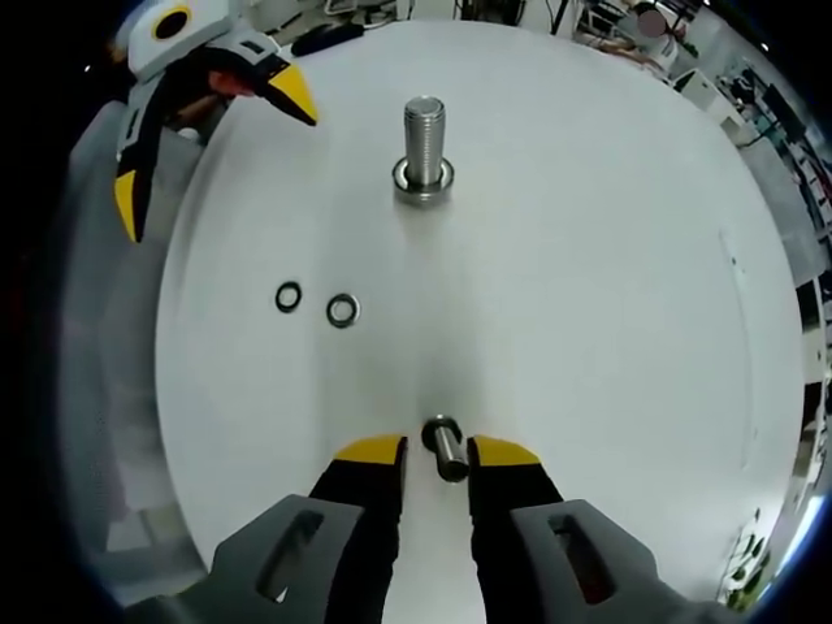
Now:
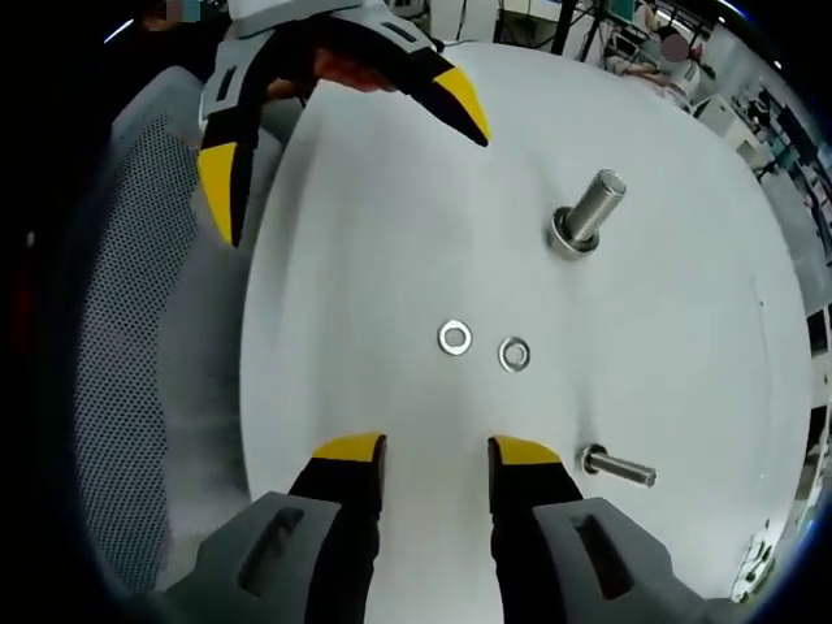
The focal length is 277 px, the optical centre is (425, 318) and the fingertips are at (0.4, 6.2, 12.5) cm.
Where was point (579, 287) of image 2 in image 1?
[439, 241]
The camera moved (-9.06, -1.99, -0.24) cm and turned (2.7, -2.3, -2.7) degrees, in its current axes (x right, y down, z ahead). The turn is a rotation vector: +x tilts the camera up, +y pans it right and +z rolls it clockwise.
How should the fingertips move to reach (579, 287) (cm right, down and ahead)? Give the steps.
In image 1: (439, 241)
Lens distortion: too large to triangulate
Depth: about 16.4 cm
Right of the camera: about 10.3 cm
Down from the camera: about -2.0 cm
Offset = (right, down, depth) - fingertips = (10.3, -2.0, 16.4) - (0.4, 6.2, 12.5) = (9.9, -8.2, 3.9) cm
Between the fingers? no
